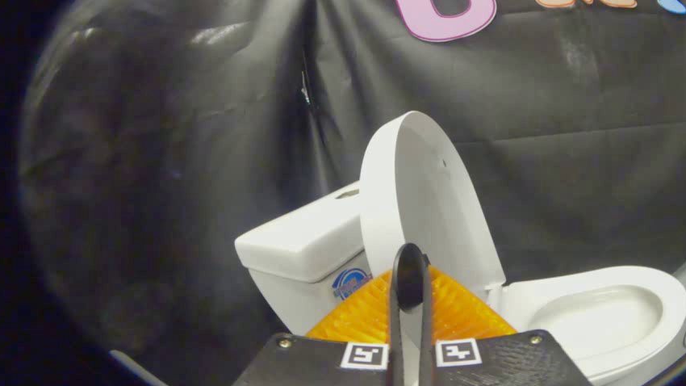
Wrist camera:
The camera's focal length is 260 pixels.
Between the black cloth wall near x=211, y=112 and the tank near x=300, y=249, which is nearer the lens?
tank
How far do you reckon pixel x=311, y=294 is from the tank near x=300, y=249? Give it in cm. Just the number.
4.8
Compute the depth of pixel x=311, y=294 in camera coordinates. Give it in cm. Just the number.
19.9
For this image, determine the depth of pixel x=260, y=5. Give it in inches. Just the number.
20.9
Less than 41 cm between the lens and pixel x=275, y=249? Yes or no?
Yes.
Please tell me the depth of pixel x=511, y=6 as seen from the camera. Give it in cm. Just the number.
40.5
